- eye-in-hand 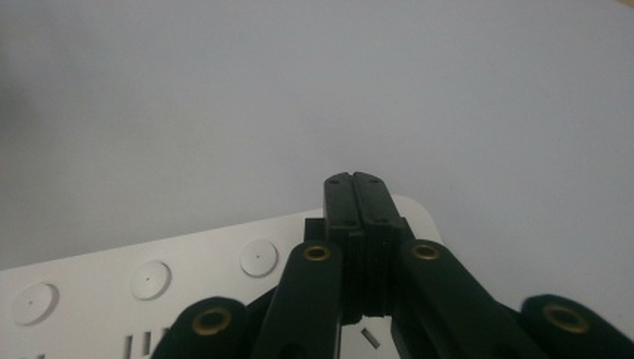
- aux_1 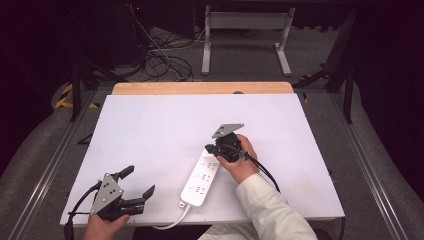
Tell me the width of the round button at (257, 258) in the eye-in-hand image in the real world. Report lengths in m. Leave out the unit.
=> 0.015
